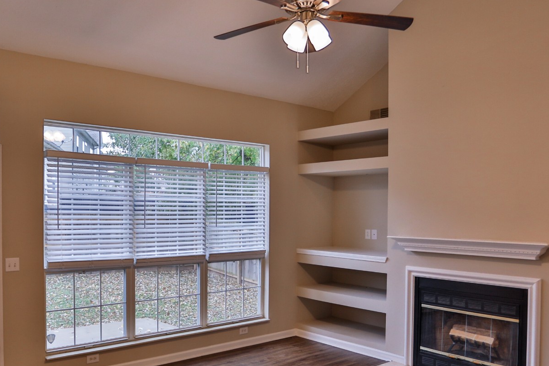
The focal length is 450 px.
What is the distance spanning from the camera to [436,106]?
4.47 meters

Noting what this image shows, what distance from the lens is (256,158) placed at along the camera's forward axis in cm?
540

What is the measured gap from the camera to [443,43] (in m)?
4.46

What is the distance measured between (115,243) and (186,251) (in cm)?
81

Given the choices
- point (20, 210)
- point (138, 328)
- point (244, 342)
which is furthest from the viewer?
point (244, 342)

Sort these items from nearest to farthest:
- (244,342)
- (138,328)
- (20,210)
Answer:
(20,210), (138,328), (244,342)

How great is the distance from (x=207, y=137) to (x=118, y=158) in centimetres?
110

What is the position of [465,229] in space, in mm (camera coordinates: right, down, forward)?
(1672, 432, 4201)

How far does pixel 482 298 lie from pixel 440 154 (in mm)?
1331

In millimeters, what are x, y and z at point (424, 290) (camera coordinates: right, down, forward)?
(1408, 1033, 4415)

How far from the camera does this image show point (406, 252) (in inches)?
180

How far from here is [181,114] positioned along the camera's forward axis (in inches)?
184

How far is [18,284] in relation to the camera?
11.4ft

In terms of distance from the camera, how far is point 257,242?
17.4 feet

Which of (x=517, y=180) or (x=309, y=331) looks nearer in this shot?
(x=517, y=180)

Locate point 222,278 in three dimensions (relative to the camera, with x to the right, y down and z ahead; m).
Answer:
(-0.61, 1.09, 5.00)

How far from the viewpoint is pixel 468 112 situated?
4.26 meters

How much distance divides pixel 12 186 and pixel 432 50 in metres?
3.97

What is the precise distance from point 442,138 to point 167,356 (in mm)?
3400

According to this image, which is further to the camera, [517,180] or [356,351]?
[356,351]

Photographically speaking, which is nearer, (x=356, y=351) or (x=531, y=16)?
(x=531, y=16)

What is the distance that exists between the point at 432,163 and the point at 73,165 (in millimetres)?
3322

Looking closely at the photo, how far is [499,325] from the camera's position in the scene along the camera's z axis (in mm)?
4012
